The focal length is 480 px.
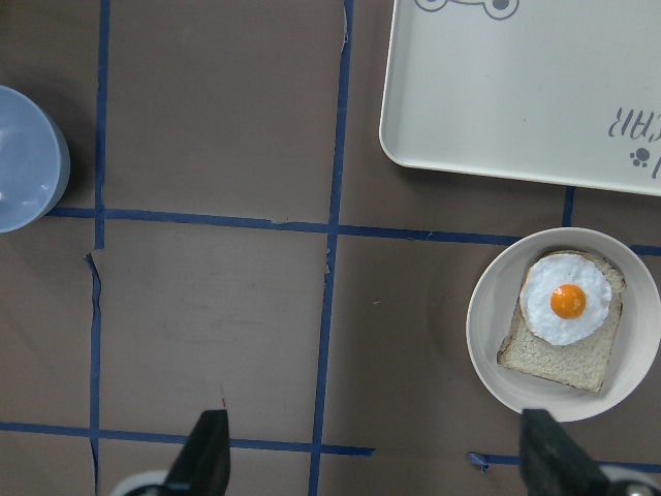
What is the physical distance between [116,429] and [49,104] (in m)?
0.344

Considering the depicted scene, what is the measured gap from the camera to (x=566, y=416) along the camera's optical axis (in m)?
0.491

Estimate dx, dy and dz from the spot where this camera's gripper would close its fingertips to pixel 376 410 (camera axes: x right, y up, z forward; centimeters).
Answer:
(3.4, -11.5, 35.3)

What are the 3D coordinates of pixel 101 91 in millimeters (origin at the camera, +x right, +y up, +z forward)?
(-232, 159, 479)

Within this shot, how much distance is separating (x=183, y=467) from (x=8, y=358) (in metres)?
0.502

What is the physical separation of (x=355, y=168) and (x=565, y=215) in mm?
222

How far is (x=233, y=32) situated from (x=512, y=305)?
0.395 metres

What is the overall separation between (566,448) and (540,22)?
0.473 m

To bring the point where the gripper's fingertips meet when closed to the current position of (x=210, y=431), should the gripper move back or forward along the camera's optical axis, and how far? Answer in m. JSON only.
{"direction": "back", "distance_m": 0.030}

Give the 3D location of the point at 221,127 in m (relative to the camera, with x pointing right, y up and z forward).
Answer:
(-0.113, 0.124, 0.484)

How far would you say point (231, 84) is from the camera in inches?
18.88

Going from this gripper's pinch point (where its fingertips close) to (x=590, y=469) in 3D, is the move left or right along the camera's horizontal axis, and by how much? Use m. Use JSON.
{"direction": "right", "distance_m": 0.047}

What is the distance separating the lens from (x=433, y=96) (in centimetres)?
48.0

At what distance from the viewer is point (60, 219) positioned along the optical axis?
491 millimetres

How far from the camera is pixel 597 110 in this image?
48.3 cm

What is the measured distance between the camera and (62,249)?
1.622ft

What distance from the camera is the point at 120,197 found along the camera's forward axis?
0.490 m

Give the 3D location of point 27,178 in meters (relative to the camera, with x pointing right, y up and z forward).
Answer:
(-0.304, 0.071, 0.475)

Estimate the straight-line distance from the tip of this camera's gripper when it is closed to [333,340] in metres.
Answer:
0.348

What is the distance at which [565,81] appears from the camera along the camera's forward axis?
0.480m

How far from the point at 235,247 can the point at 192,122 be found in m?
0.133

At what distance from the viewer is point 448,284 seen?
1.644 ft
